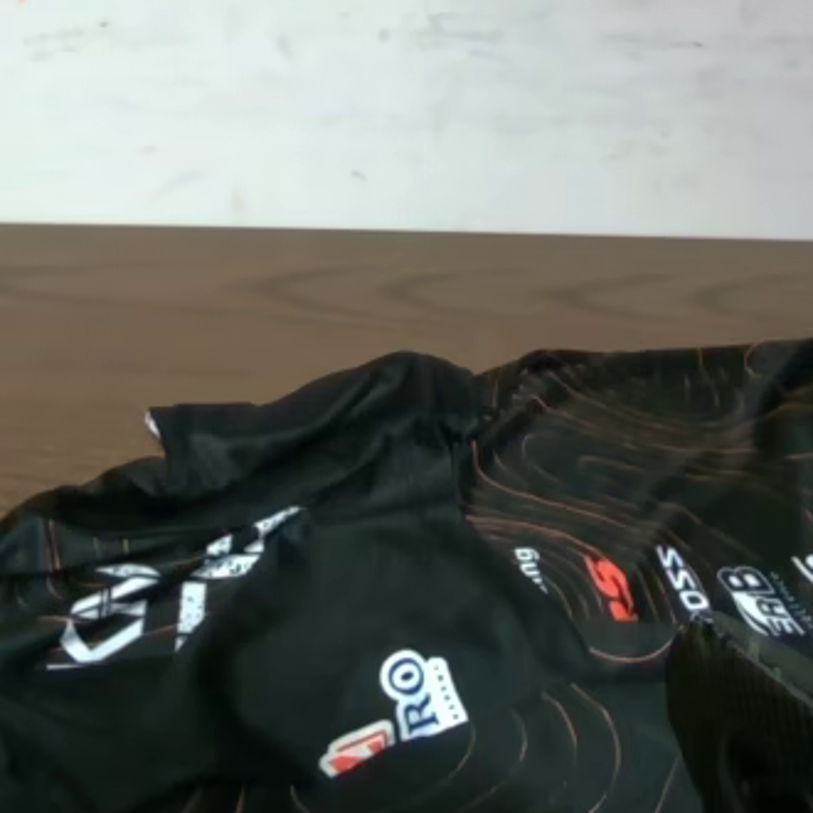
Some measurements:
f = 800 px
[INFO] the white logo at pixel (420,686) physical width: 22 millimetres
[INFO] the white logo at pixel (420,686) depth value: 277 millimetres
